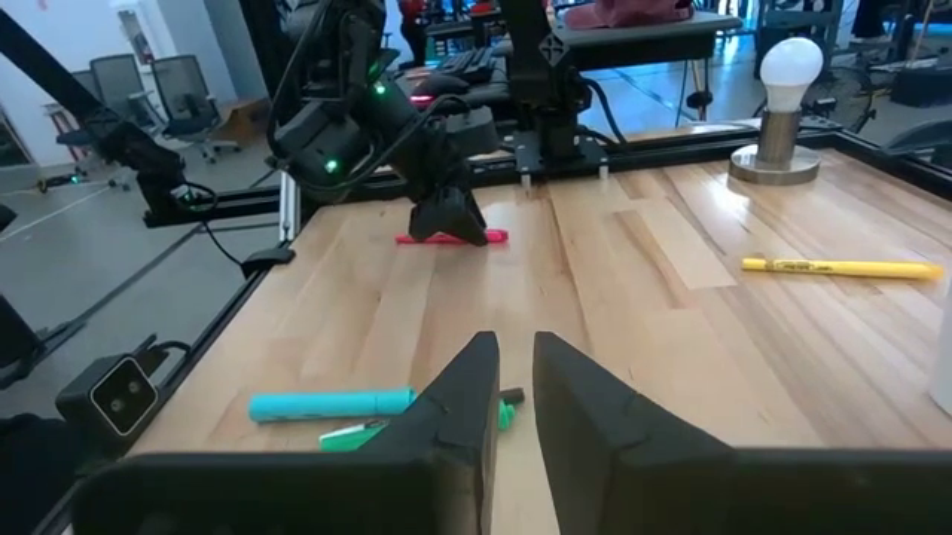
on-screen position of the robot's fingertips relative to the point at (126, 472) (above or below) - above
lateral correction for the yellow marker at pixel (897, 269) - right
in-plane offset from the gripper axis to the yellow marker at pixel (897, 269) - right 32.7 centimeters, down 7.7 centimeters
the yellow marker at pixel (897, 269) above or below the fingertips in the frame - above
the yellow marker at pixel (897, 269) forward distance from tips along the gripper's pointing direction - 26.1 centimeters
